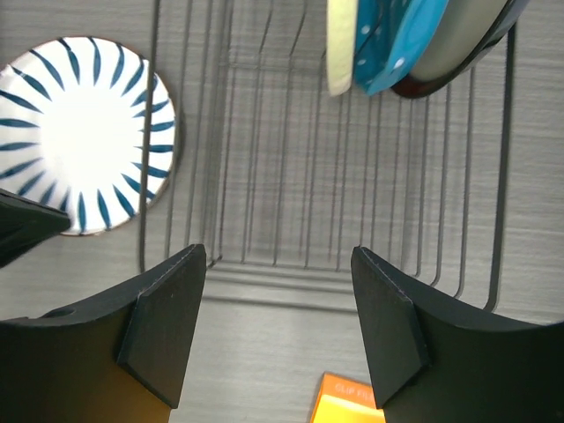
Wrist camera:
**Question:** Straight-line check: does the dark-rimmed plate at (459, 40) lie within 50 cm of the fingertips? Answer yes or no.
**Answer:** yes

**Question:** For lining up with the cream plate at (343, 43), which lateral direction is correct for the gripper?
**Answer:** right

